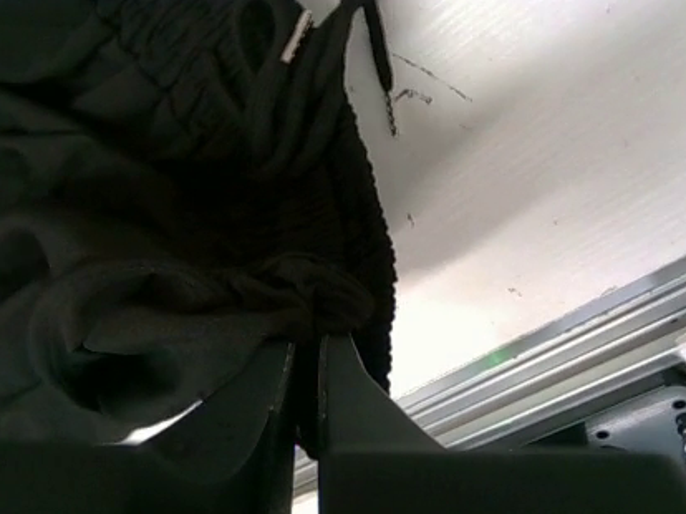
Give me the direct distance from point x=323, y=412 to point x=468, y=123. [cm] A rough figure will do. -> ~18cm.
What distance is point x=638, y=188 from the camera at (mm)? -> ~255mm.
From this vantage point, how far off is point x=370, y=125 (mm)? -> ~253mm.
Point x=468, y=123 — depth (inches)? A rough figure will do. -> ~10in.
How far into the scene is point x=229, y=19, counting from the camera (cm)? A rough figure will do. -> ~22cm.
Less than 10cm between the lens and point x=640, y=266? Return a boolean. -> False
